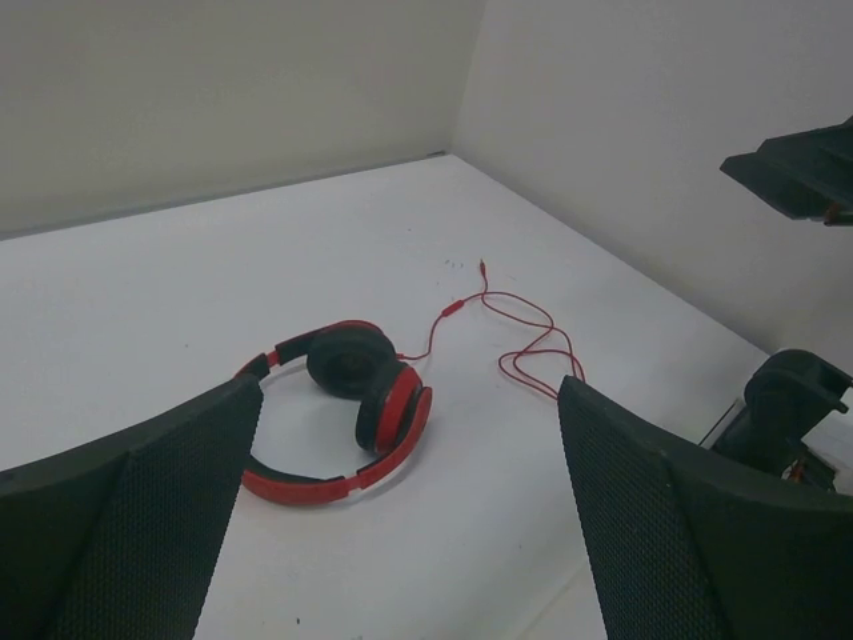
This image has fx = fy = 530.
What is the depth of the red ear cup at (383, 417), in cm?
46.8
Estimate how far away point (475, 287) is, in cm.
74.9
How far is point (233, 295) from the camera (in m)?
0.630
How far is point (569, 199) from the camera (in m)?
0.972
